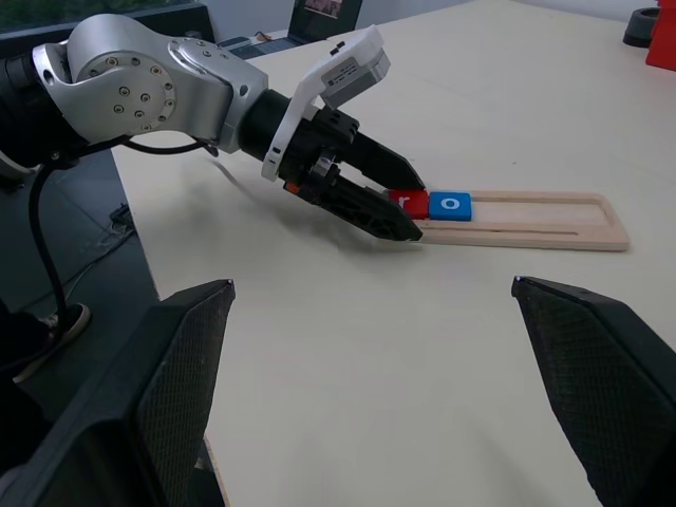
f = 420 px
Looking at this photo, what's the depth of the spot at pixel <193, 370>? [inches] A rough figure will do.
3 in
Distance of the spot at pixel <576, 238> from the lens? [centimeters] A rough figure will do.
27 cm
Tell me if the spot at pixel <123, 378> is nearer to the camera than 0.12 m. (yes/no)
yes
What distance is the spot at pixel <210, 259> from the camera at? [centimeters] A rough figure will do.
29 cm
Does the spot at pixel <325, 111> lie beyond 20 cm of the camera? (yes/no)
yes
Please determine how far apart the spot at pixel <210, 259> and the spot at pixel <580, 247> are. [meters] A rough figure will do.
0.25 m
